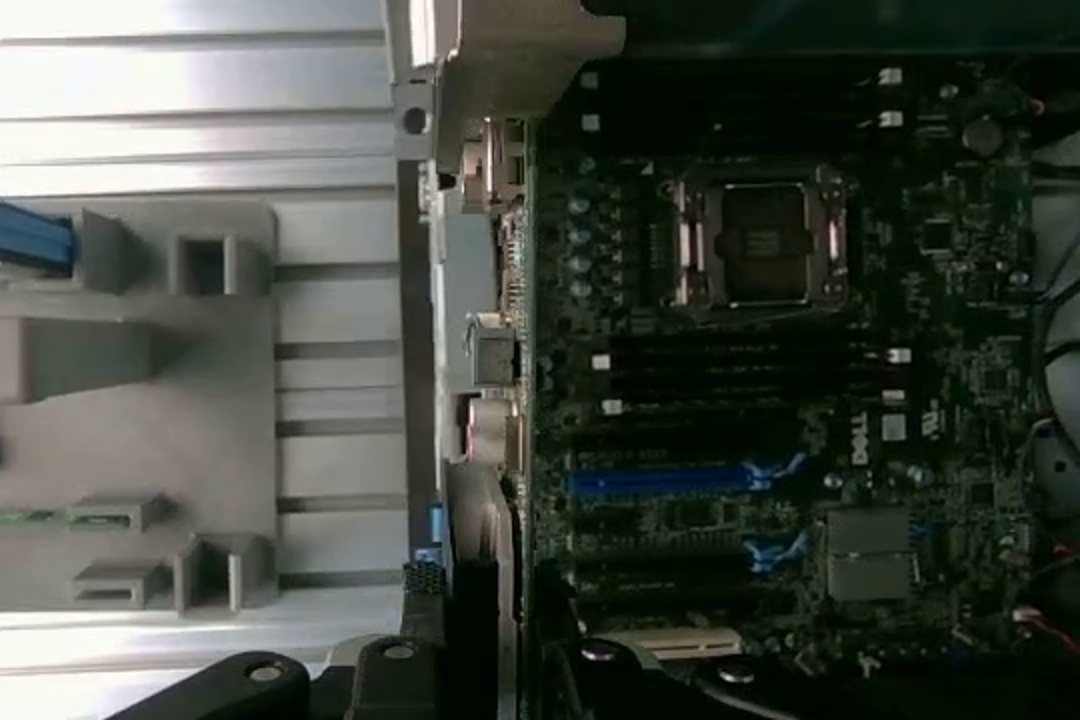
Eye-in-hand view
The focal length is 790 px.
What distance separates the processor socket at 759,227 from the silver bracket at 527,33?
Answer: About 12.3in apart.
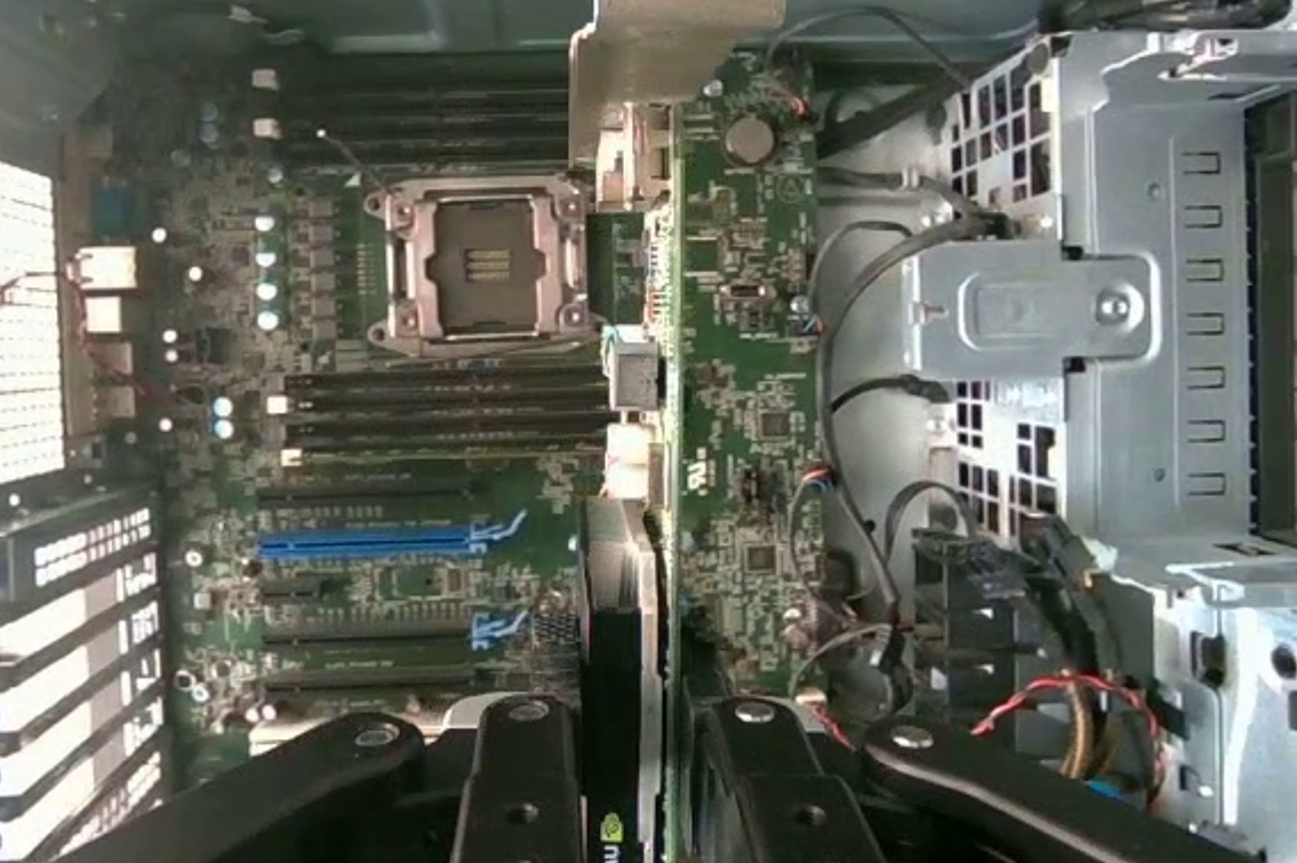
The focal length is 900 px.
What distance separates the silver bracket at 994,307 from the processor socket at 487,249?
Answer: About 7.8in apart.
